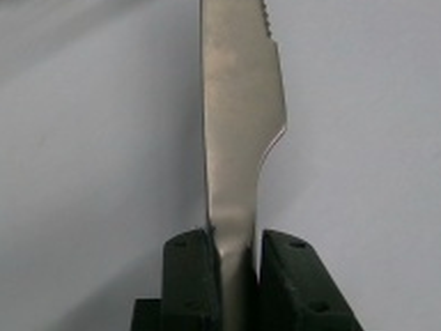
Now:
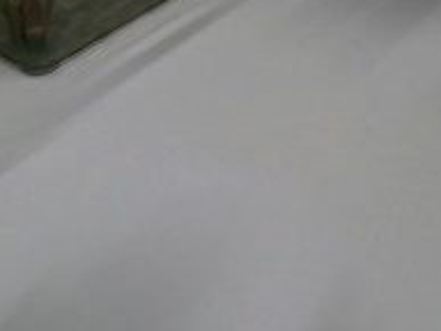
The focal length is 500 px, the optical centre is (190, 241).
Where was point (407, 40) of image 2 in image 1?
out of view
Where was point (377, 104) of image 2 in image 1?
out of view
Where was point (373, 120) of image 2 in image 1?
out of view
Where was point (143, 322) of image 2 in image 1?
out of view
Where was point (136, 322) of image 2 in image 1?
out of view
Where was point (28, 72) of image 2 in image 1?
out of view
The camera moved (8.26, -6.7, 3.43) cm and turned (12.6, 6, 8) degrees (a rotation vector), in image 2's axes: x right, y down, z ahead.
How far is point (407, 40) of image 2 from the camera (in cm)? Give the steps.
Match in image 1: out of view, so can't triangulate
Depth ≈ 29.1 cm
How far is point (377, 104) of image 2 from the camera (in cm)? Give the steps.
Match in image 1: out of view, so can't triangulate
Depth ≈ 25.0 cm
